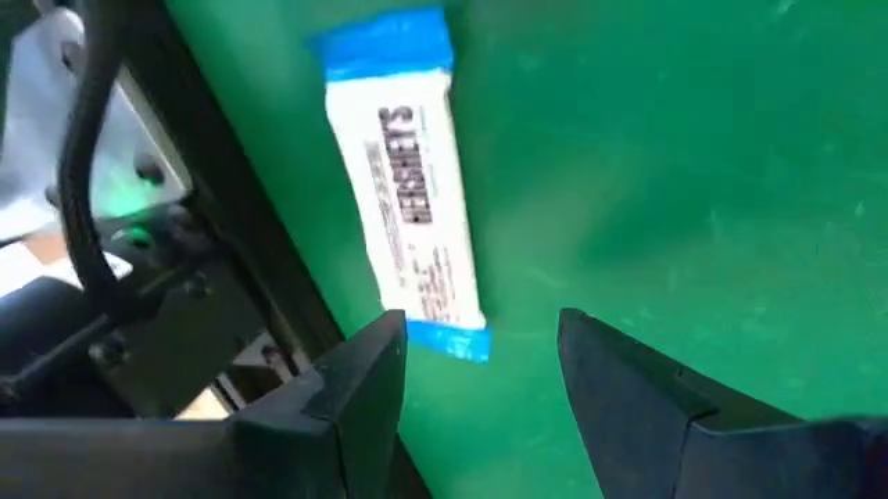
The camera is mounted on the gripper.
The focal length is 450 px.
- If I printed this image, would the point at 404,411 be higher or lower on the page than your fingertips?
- Lower
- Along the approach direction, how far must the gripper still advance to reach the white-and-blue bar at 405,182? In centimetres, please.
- Around 1.9 centimetres
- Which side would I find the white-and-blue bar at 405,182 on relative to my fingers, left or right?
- Left
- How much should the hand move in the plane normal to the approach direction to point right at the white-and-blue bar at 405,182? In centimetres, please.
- Left by 2.1 centimetres, up by 3.3 centimetres
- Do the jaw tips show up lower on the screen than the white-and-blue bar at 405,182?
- Yes
